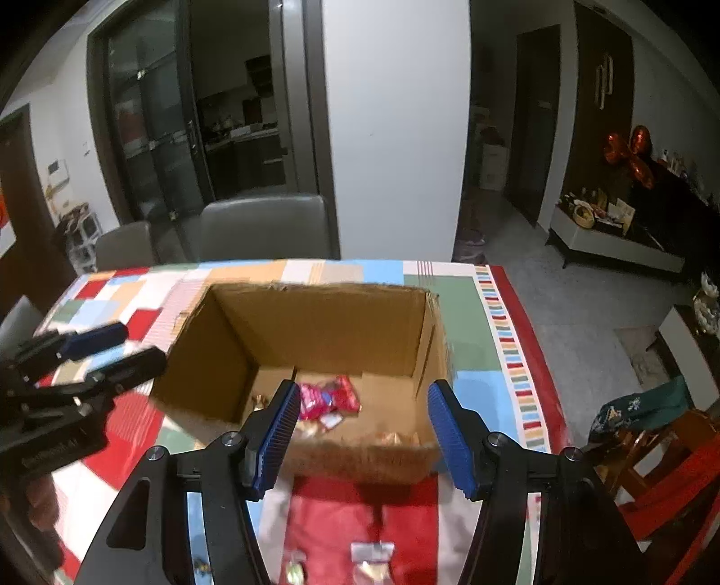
- Can you tell how far the pink packet at (329, 398) is from the camera? In inches, please. Leave out the unit.
= 11.9
- Quick one: depth of the spot at pixel (202, 199)? In inches, please. Leave out the unit.
= 51.7
- Which of the spot at pixel (474, 433) or the spot at pixel (461, 343) is the shorter distance from the camera?
= spot at pixel (474, 433)
- How far does the camera sit from the spot at pixel (348, 348)? In inches, please. Leave out the unit.
= 12.3
- Could you figure out which of the spot at pixel (319, 508) and the spot at pixel (357, 182) is farther away?
= spot at pixel (357, 182)
- depth from camera for the spot at pixel (339, 544)
In inches, please. Leave out the unit.
= 8.1
